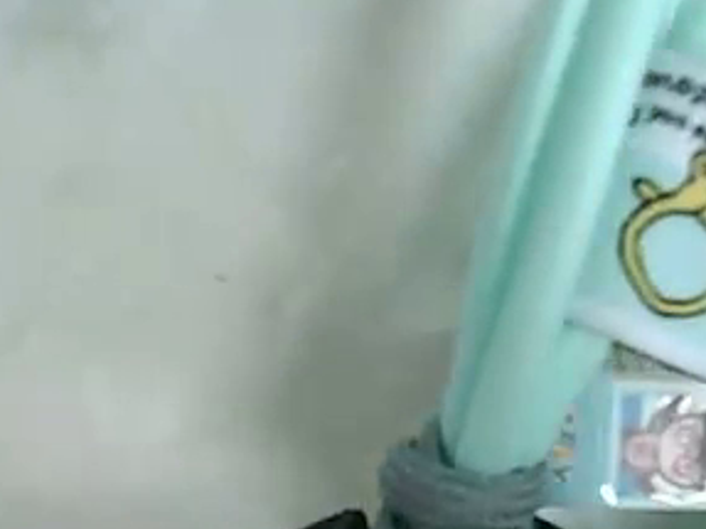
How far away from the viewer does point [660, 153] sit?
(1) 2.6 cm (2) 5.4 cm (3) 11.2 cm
3
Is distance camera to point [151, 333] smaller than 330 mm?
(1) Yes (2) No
1
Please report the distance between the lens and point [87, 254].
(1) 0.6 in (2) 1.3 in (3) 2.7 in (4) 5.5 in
4
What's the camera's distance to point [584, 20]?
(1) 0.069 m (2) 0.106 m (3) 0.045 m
2
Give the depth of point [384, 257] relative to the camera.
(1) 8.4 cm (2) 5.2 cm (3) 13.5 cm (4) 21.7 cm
3
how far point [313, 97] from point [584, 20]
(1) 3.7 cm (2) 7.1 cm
1
